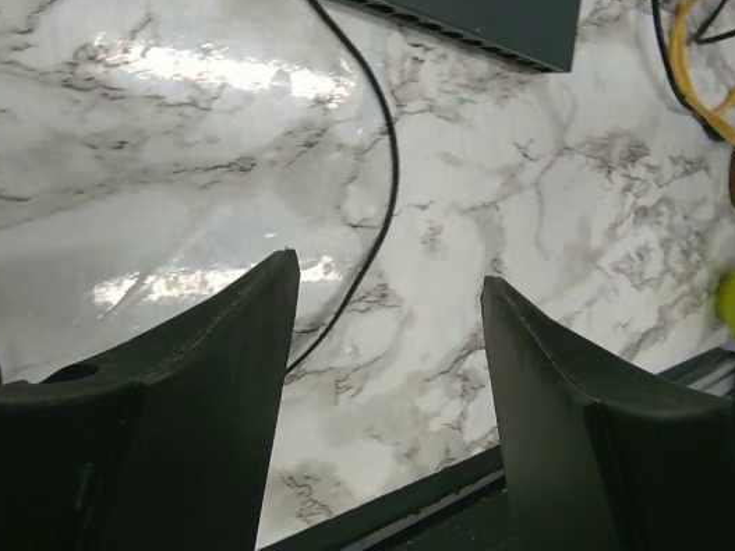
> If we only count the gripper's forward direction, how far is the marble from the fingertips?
7 centimeters
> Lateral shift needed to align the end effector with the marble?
left: 8 centimeters
